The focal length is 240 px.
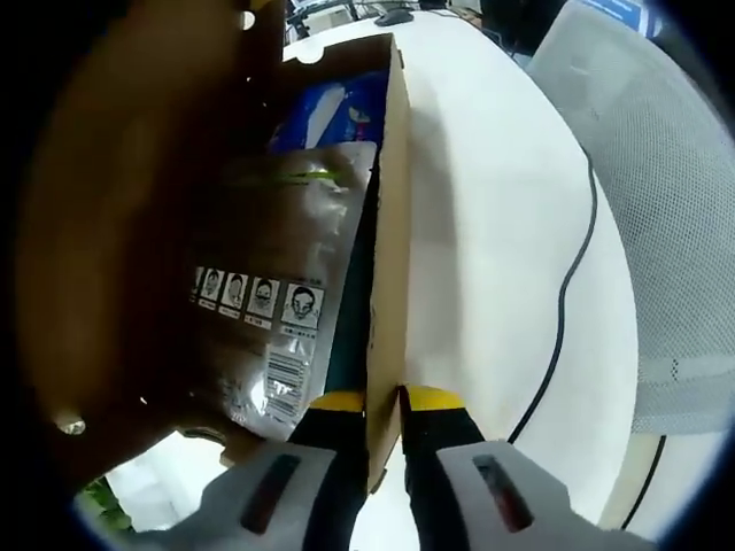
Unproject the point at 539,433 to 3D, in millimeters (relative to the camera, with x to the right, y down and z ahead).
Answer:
(100, 97, 106)

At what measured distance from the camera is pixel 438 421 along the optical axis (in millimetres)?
70

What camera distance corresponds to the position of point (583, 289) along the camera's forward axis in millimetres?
122

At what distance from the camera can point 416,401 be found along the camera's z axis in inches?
3.26

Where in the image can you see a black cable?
(562,308)

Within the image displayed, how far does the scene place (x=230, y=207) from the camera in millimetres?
124

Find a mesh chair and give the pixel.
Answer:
(666,172)

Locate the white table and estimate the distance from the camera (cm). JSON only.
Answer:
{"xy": [494, 218], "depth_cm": 15.1}

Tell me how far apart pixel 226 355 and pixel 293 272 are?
0.185 ft

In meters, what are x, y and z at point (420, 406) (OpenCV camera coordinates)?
(0.014, 0.046, 0.079)

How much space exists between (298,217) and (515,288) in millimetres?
131

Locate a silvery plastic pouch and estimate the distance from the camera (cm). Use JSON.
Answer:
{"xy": [276, 287], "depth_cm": 10.2}

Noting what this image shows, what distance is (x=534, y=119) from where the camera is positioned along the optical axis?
0.165 m

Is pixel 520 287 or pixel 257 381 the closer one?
pixel 257 381

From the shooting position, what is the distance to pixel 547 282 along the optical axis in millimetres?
131

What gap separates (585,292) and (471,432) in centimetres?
13.0

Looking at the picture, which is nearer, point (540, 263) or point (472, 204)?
point (540, 263)

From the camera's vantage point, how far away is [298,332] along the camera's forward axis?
0.094m

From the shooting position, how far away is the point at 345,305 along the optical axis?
9.7 cm

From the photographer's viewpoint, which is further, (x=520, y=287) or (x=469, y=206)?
(x=469, y=206)

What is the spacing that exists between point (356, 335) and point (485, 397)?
0.292ft
